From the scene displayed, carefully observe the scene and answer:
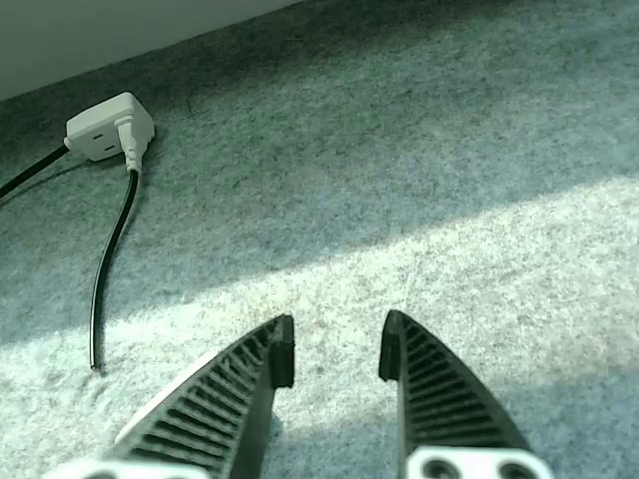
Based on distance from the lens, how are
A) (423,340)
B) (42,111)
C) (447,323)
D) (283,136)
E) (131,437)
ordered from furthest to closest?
1. (42,111)
2. (283,136)
3. (447,323)
4. (423,340)
5. (131,437)

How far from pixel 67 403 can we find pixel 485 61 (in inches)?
10.84

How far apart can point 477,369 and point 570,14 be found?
0.744 ft

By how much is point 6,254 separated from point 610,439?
0.30 m

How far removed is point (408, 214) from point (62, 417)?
0.17 meters

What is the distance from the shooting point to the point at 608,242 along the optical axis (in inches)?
7.15

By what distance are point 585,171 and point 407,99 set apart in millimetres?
102

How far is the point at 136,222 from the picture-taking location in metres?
0.25

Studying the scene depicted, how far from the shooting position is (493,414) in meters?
0.09

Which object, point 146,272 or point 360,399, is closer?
point 360,399

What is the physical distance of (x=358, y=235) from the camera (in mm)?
212

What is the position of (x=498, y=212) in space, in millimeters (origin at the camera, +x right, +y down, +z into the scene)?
(75, -13, 202)

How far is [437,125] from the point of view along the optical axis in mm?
241

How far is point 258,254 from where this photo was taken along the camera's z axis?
8.58 inches

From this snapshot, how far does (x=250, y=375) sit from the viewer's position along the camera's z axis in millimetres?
104

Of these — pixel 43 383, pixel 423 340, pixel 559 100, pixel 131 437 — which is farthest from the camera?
pixel 559 100

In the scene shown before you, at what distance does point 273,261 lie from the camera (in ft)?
0.70

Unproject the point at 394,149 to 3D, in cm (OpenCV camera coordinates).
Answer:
(3.4, -4.9, 23.9)

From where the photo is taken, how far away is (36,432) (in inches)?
7.45

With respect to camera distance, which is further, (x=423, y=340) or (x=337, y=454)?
(x=337, y=454)

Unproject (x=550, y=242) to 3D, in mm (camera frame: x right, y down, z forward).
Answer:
(91, 1, 187)

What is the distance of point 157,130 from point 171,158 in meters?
0.04
